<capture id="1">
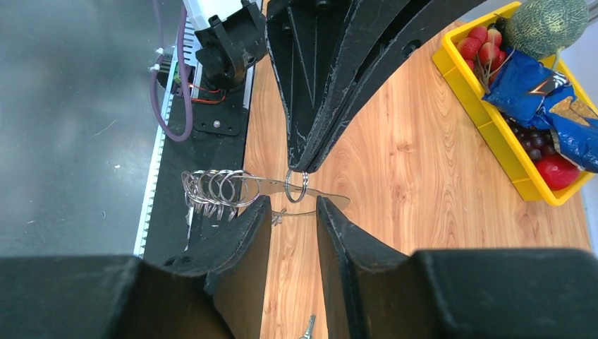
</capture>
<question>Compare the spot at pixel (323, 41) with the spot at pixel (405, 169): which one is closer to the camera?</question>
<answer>The spot at pixel (323, 41)</answer>
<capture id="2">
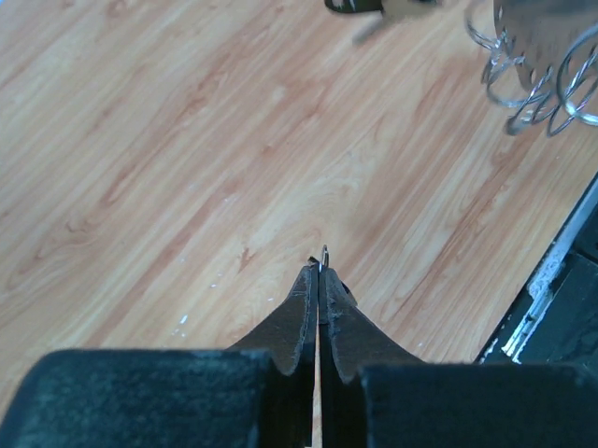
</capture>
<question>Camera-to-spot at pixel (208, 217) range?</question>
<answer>387 millimeters</answer>
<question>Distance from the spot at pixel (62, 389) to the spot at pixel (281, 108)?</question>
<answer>404 millimeters</answer>
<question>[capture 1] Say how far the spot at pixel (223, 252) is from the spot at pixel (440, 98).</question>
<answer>622 millimeters</answer>
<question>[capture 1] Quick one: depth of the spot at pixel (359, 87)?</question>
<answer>131 millimeters</answer>
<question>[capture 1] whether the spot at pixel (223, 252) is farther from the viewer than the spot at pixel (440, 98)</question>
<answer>No</answer>
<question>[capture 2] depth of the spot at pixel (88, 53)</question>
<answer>490 millimeters</answer>
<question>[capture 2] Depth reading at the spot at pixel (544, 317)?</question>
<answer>302 millimeters</answer>
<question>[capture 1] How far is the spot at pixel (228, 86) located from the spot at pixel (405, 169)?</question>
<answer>332 millimeters</answer>
